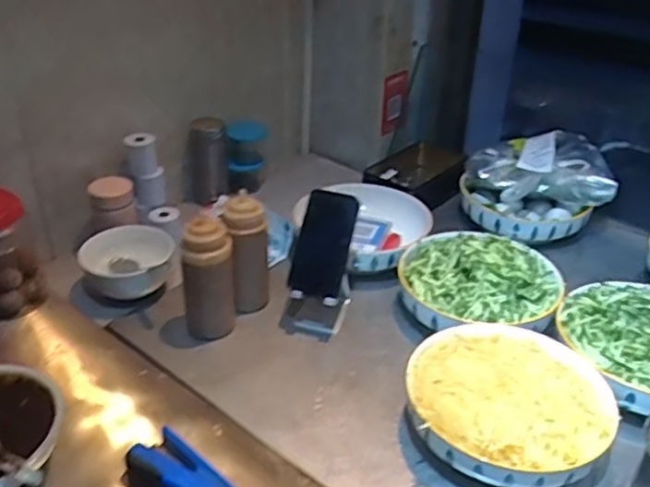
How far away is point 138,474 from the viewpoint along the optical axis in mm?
674

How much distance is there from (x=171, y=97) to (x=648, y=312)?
82.9 centimetres

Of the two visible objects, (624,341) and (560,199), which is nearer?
(624,341)

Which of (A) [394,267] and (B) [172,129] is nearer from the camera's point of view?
(A) [394,267]

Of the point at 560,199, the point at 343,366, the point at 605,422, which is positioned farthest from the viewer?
the point at 560,199

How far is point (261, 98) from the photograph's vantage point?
135.0 centimetres

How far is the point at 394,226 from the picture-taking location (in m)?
1.143

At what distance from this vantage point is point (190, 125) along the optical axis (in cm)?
118.8

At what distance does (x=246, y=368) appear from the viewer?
87.1 cm

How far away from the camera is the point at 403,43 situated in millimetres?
1315

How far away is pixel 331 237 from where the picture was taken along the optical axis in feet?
2.959

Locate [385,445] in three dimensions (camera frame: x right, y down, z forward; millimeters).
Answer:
(70, 234, 756)

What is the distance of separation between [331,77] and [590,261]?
0.625 m

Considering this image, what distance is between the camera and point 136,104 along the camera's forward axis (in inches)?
43.47

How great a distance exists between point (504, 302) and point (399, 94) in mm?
600

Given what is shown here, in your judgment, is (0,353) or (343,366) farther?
(0,353)

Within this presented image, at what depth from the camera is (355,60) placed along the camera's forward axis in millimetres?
1302

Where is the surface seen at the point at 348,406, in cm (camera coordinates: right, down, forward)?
(2.9, 20.2, 80.8)

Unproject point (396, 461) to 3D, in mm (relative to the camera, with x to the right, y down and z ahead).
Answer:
(81, 246, 733)

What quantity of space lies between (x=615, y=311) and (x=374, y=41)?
0.705 m

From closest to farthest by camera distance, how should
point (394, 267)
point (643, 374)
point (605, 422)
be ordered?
1. point (605, 422)
2. point (643, 374)
3. point (394, 267)

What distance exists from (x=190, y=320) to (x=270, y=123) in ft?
1.994

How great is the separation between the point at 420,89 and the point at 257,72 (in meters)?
0.340
